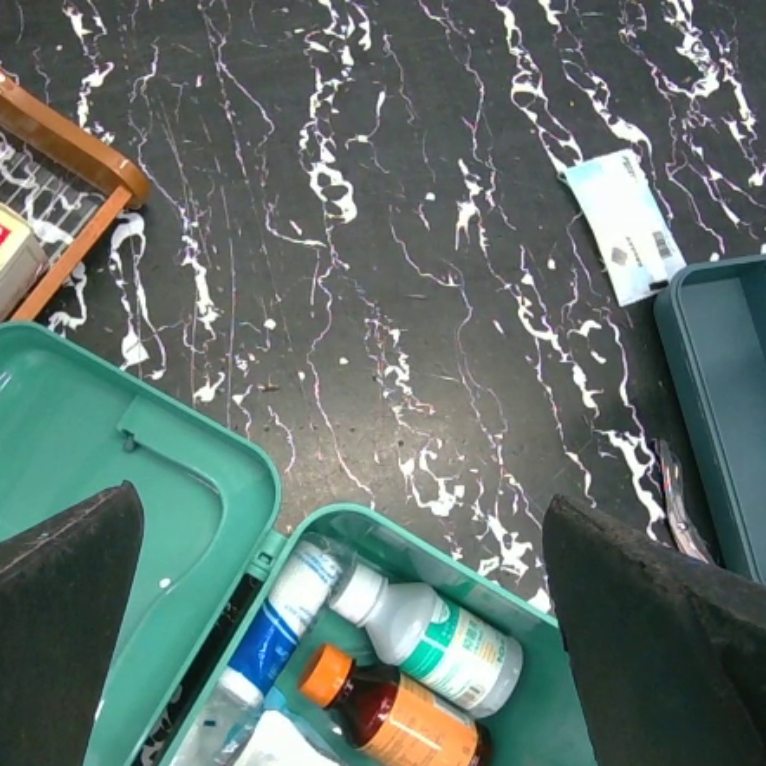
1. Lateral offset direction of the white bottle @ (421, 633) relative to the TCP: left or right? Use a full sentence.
Measured against the claw, the white bottle @ (421, 633) lies right.
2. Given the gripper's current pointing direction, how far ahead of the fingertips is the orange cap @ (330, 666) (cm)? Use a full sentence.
Along where the gripper points, the separation between its tips and the orange cap @ (330, 666) is 4.2 cm.
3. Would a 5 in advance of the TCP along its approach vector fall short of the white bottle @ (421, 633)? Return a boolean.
False
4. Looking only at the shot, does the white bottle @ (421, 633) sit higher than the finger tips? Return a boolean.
False.
